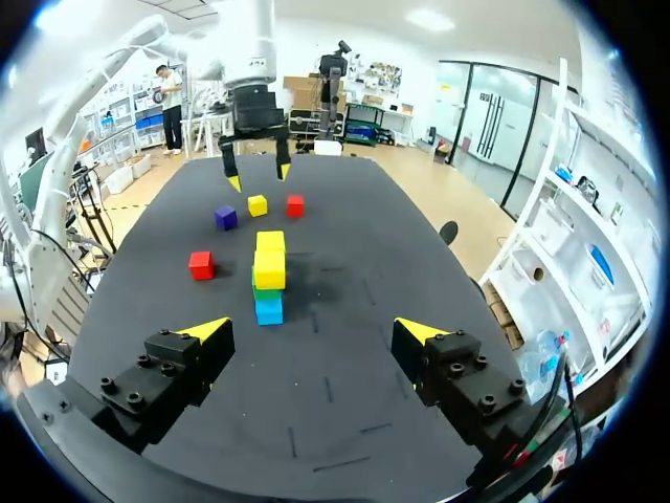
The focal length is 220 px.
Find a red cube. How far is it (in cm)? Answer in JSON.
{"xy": [201, 264], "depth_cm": 27.4}
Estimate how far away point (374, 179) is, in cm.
61.6
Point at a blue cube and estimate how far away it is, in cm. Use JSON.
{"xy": [268, 309], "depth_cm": 23.9}
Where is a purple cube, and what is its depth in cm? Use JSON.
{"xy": [226, 215], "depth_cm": 36.6}
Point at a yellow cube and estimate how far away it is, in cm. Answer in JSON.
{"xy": [268, 261], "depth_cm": 21.5}
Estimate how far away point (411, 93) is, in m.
3.734
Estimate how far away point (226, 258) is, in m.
0.328
